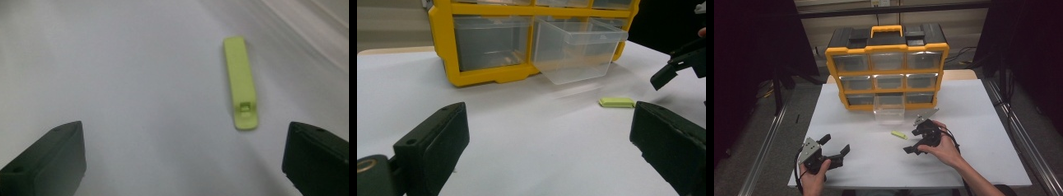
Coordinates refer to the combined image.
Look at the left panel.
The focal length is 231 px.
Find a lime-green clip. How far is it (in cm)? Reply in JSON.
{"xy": [241, 82], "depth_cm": 13.9}
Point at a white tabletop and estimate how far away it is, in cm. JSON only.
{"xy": [113, 95], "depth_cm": 17.0}
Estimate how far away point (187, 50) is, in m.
0.170
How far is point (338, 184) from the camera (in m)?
0.067
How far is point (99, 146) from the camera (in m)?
0.156
